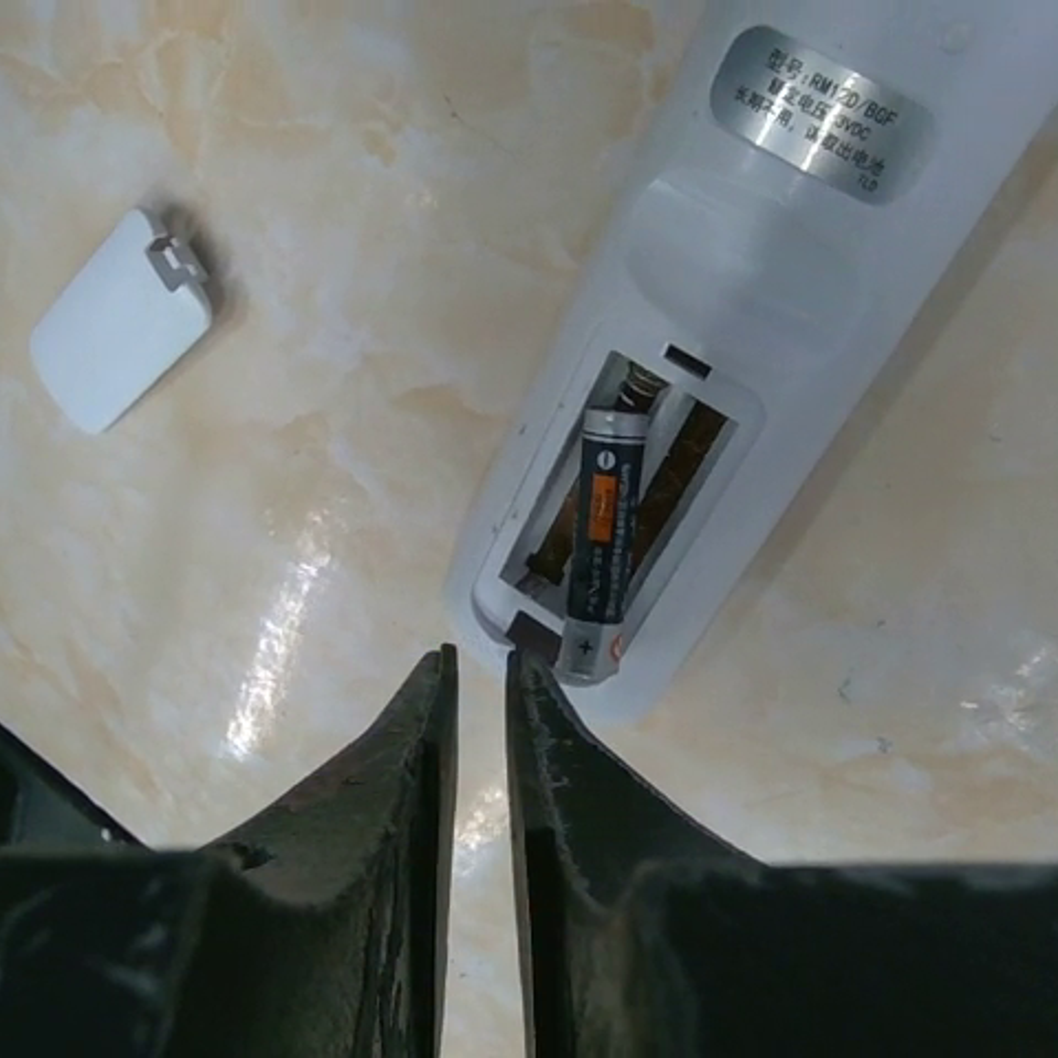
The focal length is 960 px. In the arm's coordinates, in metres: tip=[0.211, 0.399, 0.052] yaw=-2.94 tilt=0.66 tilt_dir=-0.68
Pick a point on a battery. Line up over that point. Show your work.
Battery: at (613, 430)
Going straight down, the gripper lands at: (527, 622)
Error right in the picture ≈ 0.014 m
Error up in the picture ≈ 0.036 m
Picture right, in the arm's axes = (cos(yaw), sin(yaw)) = (cos(-2.94), sin(-2.94)) = (-0.980, -0.200)
Picture up, in the arm's axes = (-sin(yaw), cos(yaw)) = (0.200, -0.980)
Move = error right × picture right + error up × picture up = 0.014 × (-0.980, -0.200) + 0.036 × (0.200, -0.980) = (-0.007, -0.038) m
New position = tip + move = (0.211, 0.399) + (-0.007, -0.038) = (0.204, 0.361) m
Distance to move = √((-0.007)² + (-0.038)²) = 0.039 m
Lined up before moving (within 0.02 m)? 0.039 ≥ 0.02, so no
